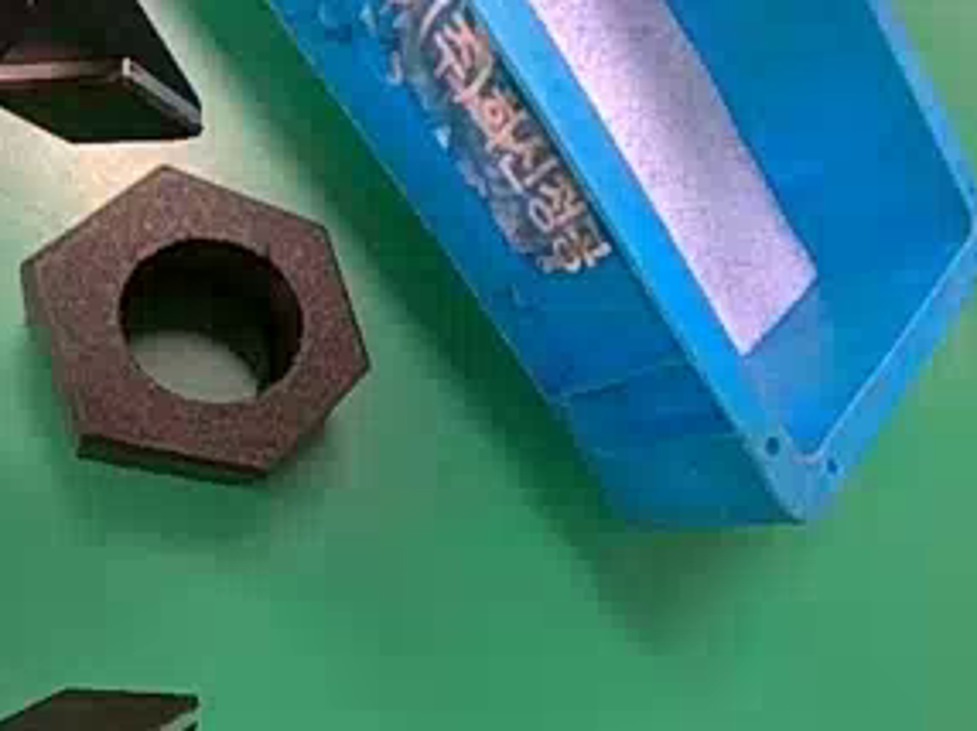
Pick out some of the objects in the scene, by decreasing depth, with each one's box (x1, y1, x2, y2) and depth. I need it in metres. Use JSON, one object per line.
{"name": "white foam strip", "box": [529, 0, 816, 352], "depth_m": 0.393}
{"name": "black hexagonal nut", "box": [24, 167, 369, 482], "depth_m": 0.198}

